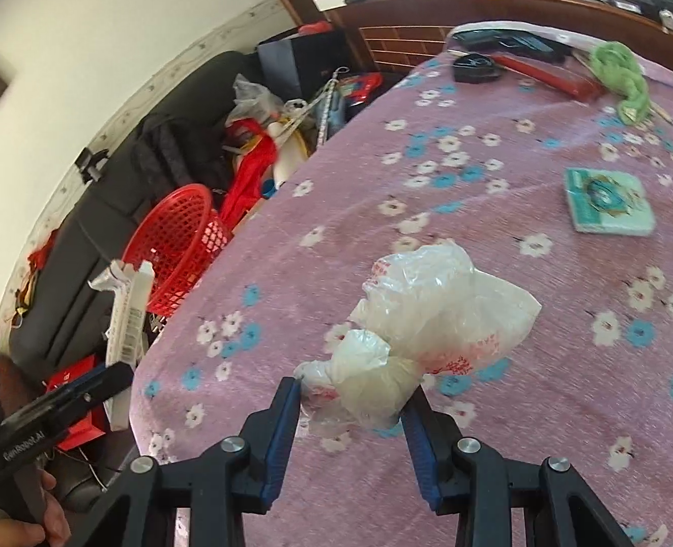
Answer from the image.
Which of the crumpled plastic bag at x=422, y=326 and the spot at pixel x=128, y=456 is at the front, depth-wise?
The crumpled plastic bag at x=422, y=326 is closer.
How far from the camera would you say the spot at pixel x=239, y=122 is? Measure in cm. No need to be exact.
Roughly 100 centimeters from the viewpoint.
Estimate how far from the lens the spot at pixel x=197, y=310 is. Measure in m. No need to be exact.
Its depth is about 0.32 meters.
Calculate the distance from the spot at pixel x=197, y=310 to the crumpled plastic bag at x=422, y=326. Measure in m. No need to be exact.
It's about 0.29 meters.
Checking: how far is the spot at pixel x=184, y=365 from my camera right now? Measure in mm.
Maybe 291 millimeters.
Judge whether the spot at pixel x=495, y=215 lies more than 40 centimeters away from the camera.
No.
